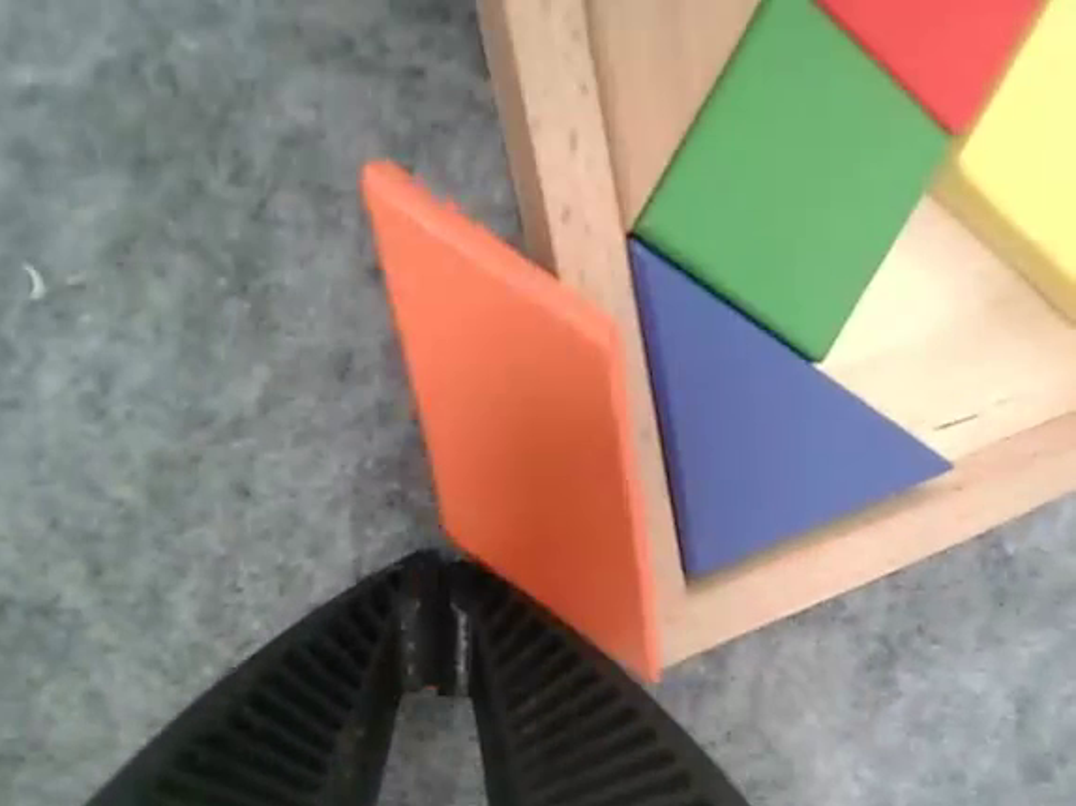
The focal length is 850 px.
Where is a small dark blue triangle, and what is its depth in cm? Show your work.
Location: (773, 450)
Opposite edges: (676, 513), (792, 352)
Size in the image = sqrt((792 - 676)^2 + (513 - 352)^2) = 198 px
Actual size: about 2.8 cm
Distance from the camera = focal length * actual size / size in the image = 850 * 2.8 / 198 = 12.0 cm
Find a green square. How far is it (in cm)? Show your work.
Location: (786, 195)
Opposite edges: (723, 295), (868, 58)
Size in the image = sqrt((868 - 723)^2 + (295 - 58)^2) = 278 px
Actual size: about 3.6 cm
Distance from the camera = focal length * actual size / size in the image = 850 * 3.6 / 278 = 11.0 cm
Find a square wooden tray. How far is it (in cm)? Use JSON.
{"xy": [953, 345], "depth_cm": 13.9}
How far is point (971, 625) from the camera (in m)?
0.163
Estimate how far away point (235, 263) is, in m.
0.099
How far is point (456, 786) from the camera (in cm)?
12.9
